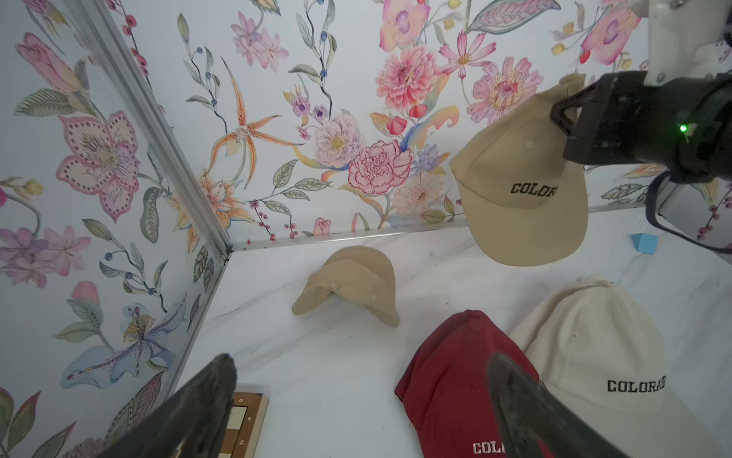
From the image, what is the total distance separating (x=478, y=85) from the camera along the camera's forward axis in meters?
0.53

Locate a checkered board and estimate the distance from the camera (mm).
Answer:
(243, 416), 374 mm

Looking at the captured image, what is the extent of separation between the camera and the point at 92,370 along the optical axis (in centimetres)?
37.8

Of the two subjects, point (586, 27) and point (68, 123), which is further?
point (586, 27)

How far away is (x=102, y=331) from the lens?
396 mm

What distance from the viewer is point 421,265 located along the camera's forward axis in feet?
1.93

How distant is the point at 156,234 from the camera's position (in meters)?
0.51

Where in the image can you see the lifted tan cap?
(519, 221)

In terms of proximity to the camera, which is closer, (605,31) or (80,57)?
(80,57)

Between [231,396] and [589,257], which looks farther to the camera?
[589,257]

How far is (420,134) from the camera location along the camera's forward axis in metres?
0.58

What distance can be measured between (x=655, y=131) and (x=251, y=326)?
1.954 ft

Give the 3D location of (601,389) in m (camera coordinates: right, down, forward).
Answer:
(0.317, 0.206, 0.339)

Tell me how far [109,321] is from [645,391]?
2.520 ft

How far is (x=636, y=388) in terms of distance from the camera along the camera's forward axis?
1.068 ft

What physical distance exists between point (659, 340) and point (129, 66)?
3.079 feet

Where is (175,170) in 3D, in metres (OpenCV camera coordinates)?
(-0.407, -0.108, 0.558)

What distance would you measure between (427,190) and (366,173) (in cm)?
16.7

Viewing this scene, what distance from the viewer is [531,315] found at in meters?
0.43
